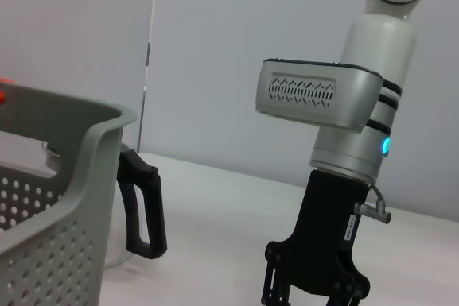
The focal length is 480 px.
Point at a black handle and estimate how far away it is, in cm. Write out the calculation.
Pixel: (134, 172)
Edges: (136, 152), (146, 257)
Size in the image = √((146 - 136)² + (257 - 152)²) = 105 px
True size ≈ 10.6 cm
Depth = focal length · true size / size in the image = 480 · 10.6 / 105 = 48.5 cm
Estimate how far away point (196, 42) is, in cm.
86.2
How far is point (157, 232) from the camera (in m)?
0.479
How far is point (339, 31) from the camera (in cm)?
80.8
